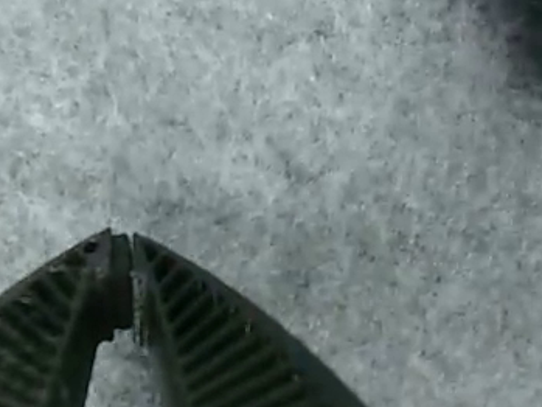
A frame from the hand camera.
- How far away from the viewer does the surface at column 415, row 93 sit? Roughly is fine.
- 16 cm
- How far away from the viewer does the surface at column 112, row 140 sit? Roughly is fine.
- 14 cm
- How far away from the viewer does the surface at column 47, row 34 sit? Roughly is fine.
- 14 cm
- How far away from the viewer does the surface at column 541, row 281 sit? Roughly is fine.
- 17 cm
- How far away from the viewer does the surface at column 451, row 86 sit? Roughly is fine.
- 16 cm
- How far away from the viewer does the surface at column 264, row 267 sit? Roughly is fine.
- 15 cm
